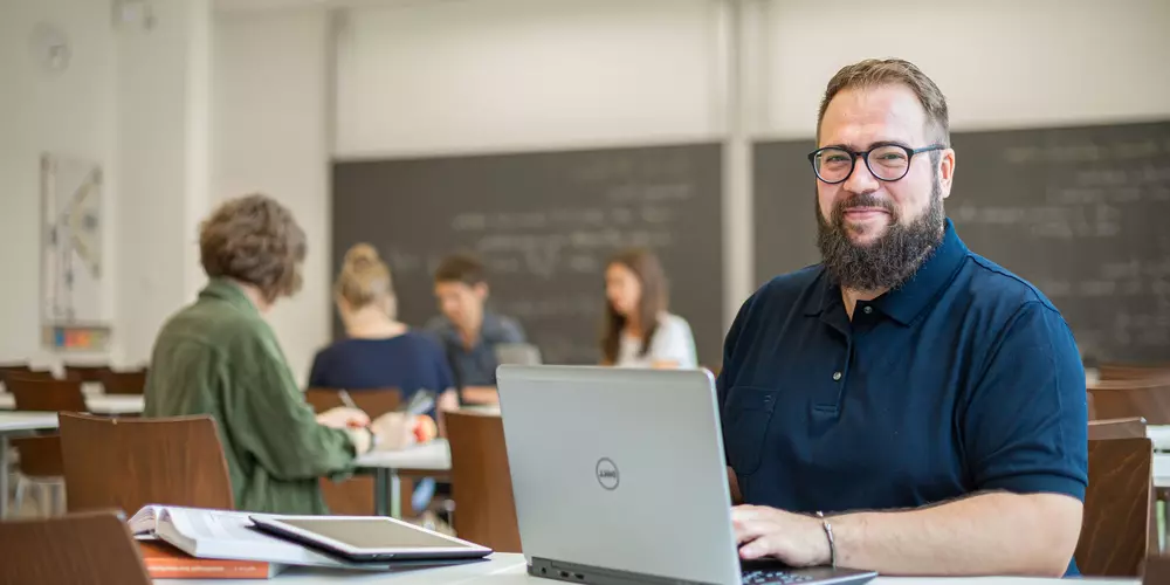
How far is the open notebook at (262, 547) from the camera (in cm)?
144.3
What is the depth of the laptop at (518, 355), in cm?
500.0
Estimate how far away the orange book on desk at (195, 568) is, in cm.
141.4
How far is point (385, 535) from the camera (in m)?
1.519
